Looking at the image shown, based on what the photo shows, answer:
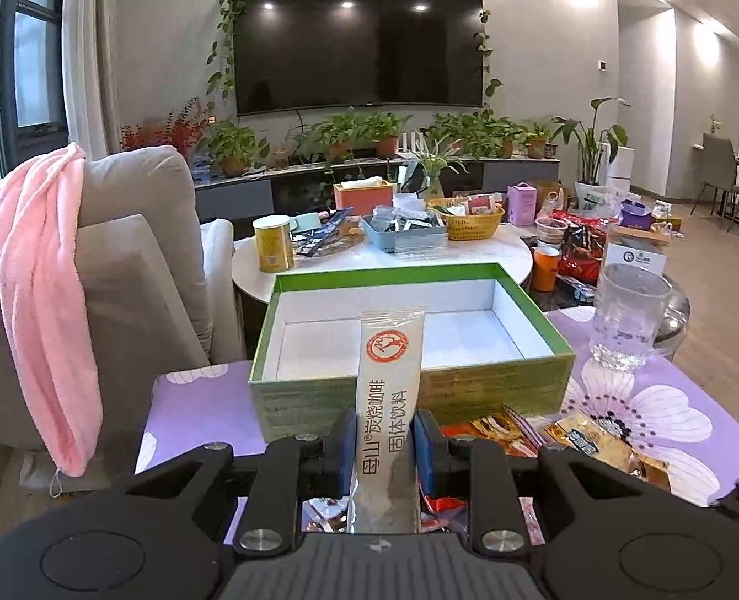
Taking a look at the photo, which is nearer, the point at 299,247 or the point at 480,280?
the point at 480,280

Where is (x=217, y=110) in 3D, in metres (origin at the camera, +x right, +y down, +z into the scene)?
(-0.883, -1.110, 2.115)

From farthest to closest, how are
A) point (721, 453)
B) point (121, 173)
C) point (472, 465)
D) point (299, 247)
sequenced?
1. point (299, 247)
2. point (121, 173)
3. point (721, 453)
4. point (472, 465)

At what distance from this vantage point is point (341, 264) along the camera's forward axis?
36.93 inches

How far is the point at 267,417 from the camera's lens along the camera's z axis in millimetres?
321

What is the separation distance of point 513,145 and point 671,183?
7.486 ft

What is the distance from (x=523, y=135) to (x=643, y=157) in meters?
1.94

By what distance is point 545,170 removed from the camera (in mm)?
2628

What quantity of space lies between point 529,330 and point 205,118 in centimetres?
228.3

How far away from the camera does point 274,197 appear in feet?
7.48

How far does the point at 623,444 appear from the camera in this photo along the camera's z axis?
0.803ft

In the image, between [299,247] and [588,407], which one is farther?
[299,247]

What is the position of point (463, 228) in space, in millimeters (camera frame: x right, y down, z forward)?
(238, -183, 1028)

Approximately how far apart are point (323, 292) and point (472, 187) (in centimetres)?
232.0

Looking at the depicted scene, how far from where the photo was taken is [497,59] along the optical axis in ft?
7.85

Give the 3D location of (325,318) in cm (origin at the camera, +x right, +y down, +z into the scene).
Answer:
(-5.3, 2.2, 49.8)

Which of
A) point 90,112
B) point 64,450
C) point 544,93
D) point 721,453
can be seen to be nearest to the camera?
point 721,453

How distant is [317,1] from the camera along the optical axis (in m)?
1.96

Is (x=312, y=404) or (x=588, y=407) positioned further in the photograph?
(x=588, y=407)

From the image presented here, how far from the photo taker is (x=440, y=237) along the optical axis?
0.94 m

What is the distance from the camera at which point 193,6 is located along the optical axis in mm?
1794

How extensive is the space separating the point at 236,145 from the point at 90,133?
0.82 meters

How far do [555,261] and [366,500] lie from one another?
95.3 centimetres
